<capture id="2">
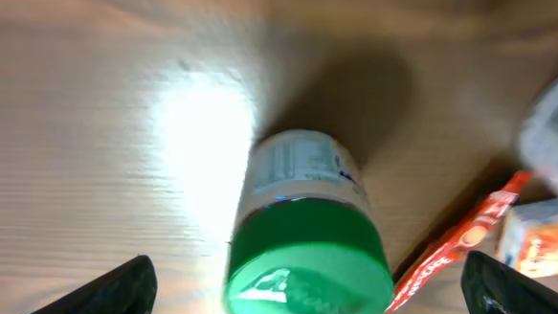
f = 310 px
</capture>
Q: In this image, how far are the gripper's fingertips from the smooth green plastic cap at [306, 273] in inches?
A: 0.3 inches
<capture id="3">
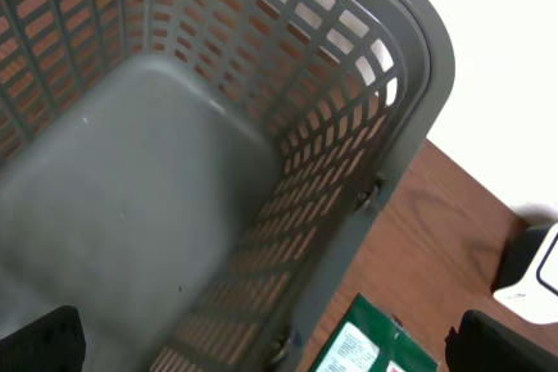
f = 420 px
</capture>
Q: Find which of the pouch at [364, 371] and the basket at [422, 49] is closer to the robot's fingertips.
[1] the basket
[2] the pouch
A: 1
